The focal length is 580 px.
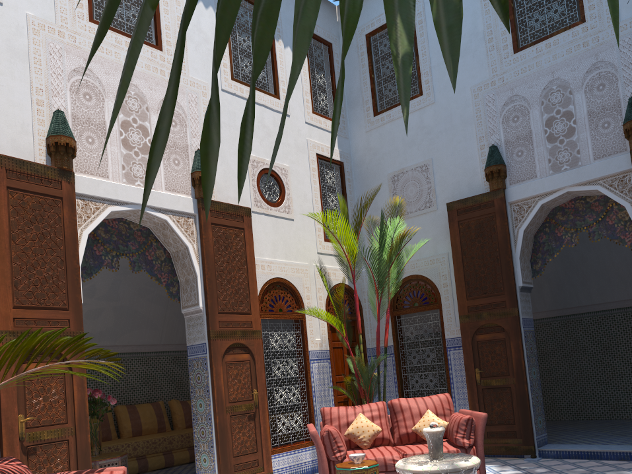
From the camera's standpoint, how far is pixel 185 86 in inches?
208

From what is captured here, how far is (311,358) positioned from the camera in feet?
18.6

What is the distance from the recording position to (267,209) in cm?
568

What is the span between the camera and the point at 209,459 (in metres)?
4.59

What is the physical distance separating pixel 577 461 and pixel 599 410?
245 centimetres

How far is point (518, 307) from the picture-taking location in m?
5.34

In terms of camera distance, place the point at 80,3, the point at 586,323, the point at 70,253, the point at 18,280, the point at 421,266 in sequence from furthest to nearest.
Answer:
the point at 586,323
the point at 421,266
the point at 80,3
the point at 70,253
the point at 18,280

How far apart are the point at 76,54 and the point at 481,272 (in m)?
3.88

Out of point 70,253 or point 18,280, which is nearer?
point 18,280

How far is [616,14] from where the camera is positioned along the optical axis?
172cm

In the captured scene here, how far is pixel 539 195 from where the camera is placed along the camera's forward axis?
5.39m

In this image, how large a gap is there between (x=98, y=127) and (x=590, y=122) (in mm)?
4043

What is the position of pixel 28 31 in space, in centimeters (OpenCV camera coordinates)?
(-200, -141, 431)

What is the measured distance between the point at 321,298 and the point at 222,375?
62.5 inches

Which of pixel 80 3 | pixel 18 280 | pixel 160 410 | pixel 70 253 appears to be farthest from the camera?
pixel 160 410

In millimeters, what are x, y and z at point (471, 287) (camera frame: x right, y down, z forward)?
(1509, 489, 5588)

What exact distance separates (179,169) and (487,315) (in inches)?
121

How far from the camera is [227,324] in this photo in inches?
193

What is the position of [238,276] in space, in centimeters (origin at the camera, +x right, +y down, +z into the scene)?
(-68, 35, 513)

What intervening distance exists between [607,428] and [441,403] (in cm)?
258

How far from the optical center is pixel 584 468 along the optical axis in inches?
174

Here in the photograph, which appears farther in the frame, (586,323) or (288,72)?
(586,323)
